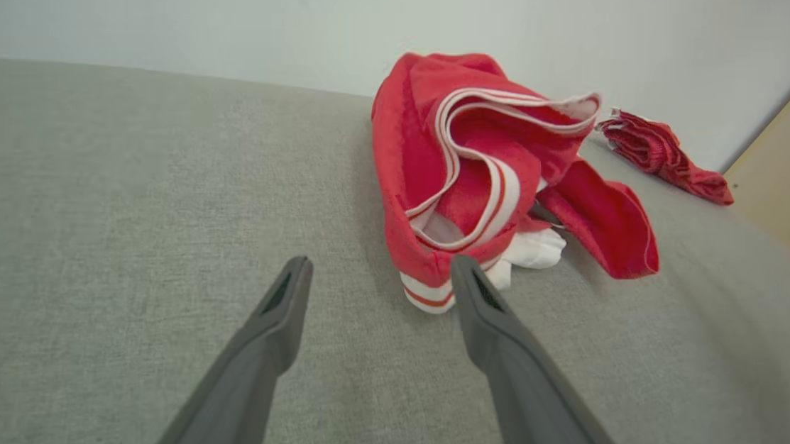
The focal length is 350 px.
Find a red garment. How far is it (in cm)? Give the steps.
Location: (644, 140)
Opposite edges: (613, 118), (732, 201)
Apparent span = sqrt((732 - 613)**2 + (201 - 118)**2) = 145 px
Real span ~ 19.6 cm
Distance from the camera = focal length * real span / apparent span = 350 * 19.6 / 145 = 47.3 cm
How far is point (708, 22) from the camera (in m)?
0.737
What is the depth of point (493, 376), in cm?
7.4
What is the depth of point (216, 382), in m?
0.063
